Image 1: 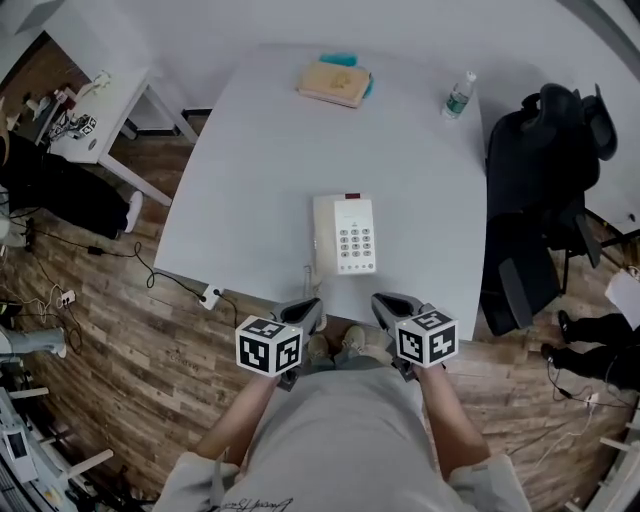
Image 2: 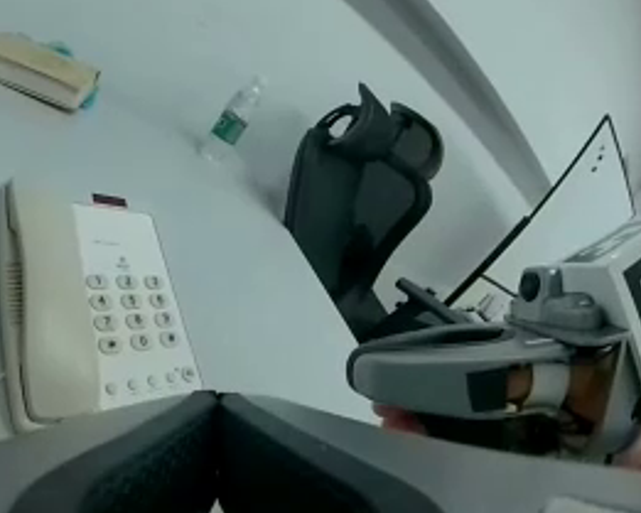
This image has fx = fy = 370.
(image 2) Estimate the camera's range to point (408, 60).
Approximately 132.6 centimetres.

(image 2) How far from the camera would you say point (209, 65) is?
Approximately 99.9 centimetres.

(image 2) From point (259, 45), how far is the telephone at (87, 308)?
Approximately 107.1 centimetres.

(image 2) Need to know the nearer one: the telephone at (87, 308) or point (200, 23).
The telephone at (87, 308).

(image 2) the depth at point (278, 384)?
Approximately 41.6 centimetres.

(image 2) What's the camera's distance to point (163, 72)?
Approximately 93.8 centimetres.

